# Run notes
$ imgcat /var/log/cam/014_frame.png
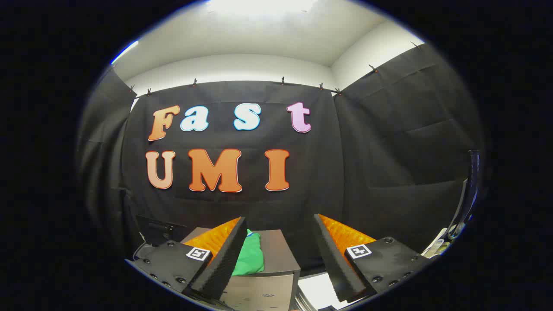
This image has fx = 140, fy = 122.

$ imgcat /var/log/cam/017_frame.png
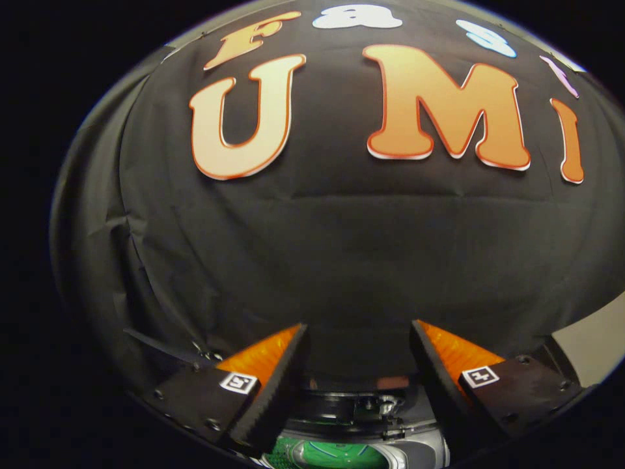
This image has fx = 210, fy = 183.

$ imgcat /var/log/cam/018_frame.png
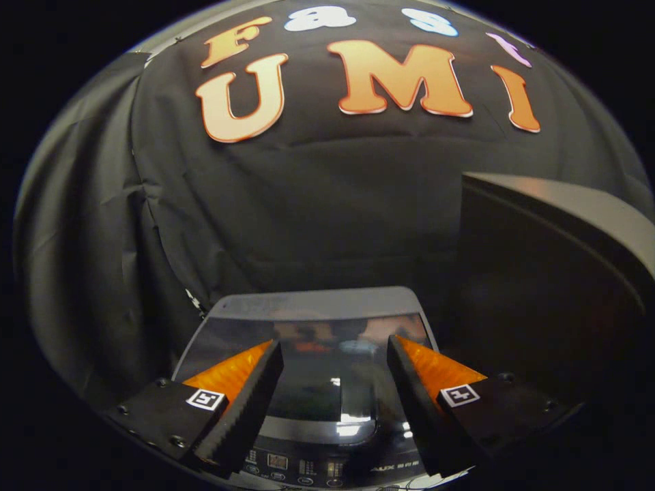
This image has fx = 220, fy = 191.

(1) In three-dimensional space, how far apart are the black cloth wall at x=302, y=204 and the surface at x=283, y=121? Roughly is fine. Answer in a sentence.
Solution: I get 0.28 meters.
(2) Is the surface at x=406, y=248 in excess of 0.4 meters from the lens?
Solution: Yes
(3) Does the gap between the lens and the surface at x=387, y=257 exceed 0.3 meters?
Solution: Yes
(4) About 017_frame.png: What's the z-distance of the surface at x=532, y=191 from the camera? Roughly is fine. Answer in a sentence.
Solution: Its depth is about 0.27 meters.
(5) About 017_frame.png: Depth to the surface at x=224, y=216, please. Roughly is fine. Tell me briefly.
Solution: Around 0.48 meters.
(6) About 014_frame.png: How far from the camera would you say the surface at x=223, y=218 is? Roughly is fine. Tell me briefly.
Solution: Somewhere near 0.84 meters.
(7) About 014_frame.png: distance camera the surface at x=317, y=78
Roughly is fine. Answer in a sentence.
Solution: The camera is 1.85 meters from the surface at x=317, y=78.
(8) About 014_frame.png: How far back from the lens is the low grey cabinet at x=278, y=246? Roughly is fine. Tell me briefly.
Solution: Roughly 0.38 meters.
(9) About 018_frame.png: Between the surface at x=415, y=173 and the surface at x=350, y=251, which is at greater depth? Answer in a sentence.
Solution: The surface at x=350, y=251 is the farther one.
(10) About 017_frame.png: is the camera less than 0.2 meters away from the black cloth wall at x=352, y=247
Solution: No
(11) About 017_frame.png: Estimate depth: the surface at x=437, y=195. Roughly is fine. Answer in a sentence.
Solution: The surface at x=437, y=195 sits about 0.34 meters away.
